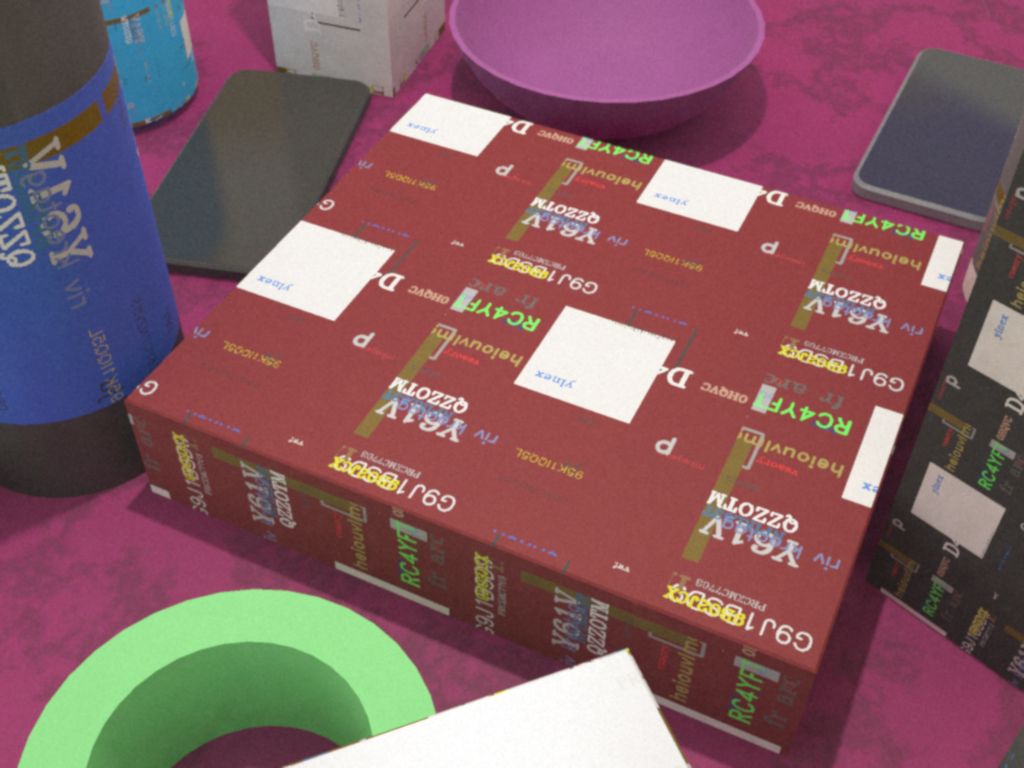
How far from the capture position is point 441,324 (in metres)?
0.440

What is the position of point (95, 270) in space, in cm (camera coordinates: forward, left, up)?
(38.9, 13.3, 3.6)

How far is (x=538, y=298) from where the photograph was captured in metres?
0.451

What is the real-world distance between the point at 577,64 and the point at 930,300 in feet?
0.901

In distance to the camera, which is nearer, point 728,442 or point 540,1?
point 728,442

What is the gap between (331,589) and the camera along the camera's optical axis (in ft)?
1.374

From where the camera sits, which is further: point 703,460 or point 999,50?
point 999,50

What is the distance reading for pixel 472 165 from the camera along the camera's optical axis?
1.673 feet

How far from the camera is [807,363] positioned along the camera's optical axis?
0.428 m

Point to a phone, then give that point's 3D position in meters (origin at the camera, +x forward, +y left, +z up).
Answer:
(944,139), at (0.600, -0.214, 0.121)

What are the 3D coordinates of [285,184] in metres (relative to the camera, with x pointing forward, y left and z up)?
(0.569, 0.106, 0.094)

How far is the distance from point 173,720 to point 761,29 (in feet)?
1.396

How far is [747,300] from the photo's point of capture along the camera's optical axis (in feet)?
1.481

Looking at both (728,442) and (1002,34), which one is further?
(1002,34)

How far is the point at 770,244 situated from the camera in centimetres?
47.5

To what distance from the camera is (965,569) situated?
1.258ft

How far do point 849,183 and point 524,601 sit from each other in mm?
307

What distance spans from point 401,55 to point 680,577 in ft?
1.213
